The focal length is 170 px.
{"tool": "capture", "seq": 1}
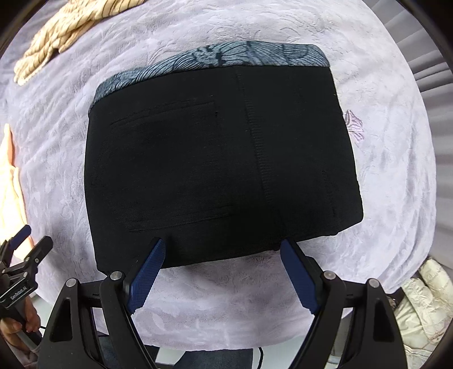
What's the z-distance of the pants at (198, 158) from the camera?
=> 13.2 cm from the camera.
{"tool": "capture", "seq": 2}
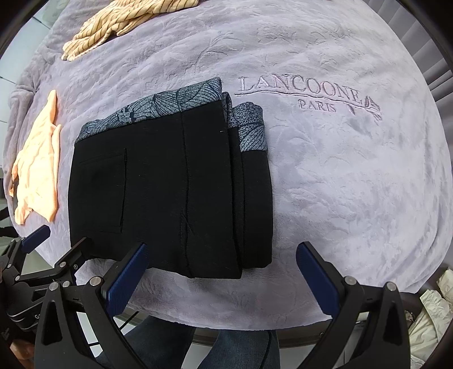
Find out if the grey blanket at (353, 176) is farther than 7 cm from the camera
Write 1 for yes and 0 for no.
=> 1
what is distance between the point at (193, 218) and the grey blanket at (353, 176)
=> My estimate is 18.8 cm.
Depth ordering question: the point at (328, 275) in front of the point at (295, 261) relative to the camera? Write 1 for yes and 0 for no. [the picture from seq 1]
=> 1
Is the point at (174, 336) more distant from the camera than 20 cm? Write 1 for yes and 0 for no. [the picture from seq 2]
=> 1
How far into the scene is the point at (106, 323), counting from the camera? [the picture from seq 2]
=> Roughly 4.0 cm from the viewpoint.
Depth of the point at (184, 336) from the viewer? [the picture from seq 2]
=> About 30.6 cm.
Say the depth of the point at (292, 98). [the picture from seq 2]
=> Close to 18.9 cm.
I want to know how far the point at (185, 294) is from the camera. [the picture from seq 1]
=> Somewhere near 18.4 cm.
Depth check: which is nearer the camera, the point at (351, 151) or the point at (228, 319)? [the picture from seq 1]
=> The point at (351, 151), I think.
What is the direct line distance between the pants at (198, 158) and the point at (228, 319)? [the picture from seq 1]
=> I get 20.1 cm.
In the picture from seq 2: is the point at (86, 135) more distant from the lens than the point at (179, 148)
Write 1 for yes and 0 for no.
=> 1
